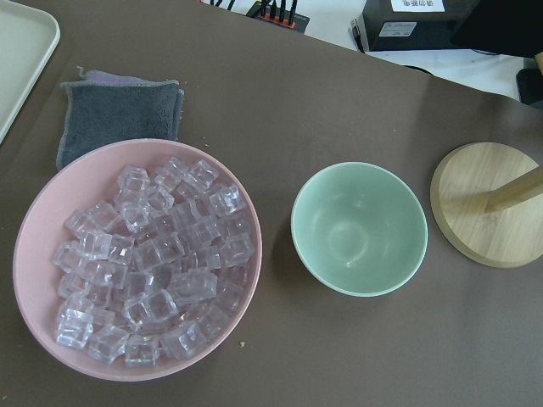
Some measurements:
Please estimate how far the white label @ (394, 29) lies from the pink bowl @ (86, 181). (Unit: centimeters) 49.0 centimeters
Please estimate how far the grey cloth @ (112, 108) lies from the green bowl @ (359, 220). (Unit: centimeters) 30.8 centimeters
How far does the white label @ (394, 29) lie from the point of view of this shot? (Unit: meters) 0.592 meters
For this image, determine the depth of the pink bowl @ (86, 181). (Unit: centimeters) 35.9 centimeters
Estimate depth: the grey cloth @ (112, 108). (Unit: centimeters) 45.2 centimeters
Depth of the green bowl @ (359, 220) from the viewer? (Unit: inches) 16.8 inches
